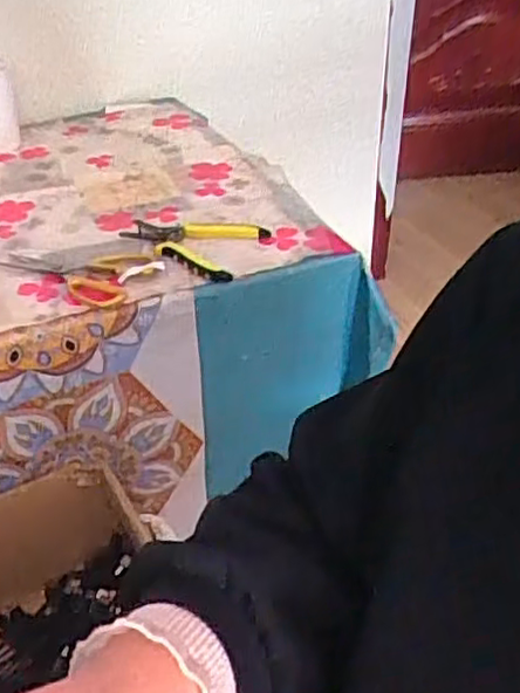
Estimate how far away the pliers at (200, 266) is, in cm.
87.3
